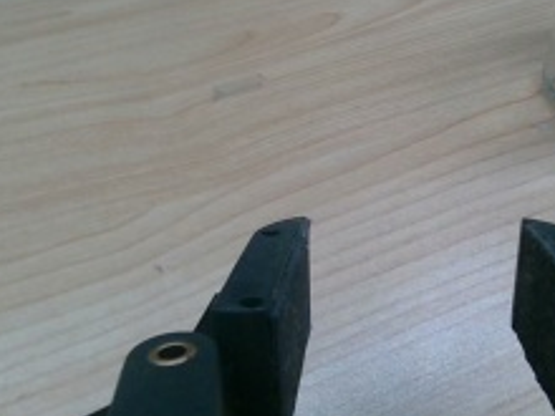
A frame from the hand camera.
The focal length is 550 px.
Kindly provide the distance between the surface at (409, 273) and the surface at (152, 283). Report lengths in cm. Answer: I'd say 8.9cm.
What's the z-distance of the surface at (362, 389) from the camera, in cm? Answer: Depth: 16.3cm.
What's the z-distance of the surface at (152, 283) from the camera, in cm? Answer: 19.5cm from the camera.
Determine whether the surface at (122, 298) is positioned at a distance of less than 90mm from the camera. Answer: nope
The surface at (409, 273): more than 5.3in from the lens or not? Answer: yep
